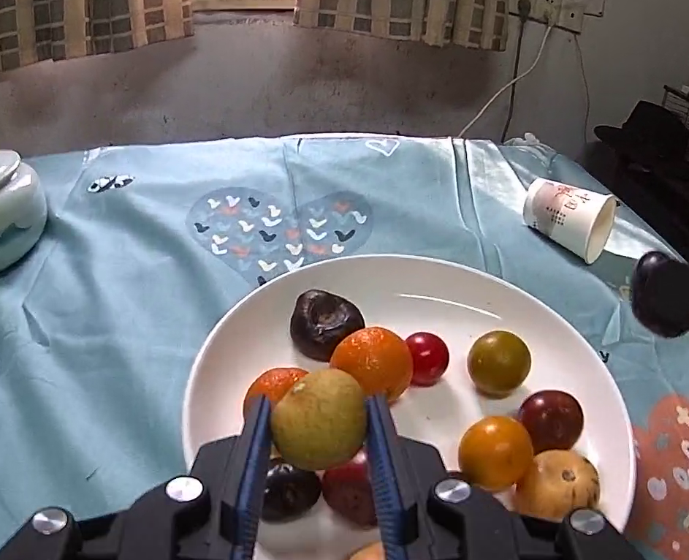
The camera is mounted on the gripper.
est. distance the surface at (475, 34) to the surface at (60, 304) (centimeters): 90
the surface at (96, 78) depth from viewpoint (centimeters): 81
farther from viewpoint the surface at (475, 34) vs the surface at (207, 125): surface at (207, 125)
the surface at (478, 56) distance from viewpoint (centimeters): 97
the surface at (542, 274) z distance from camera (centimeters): 38
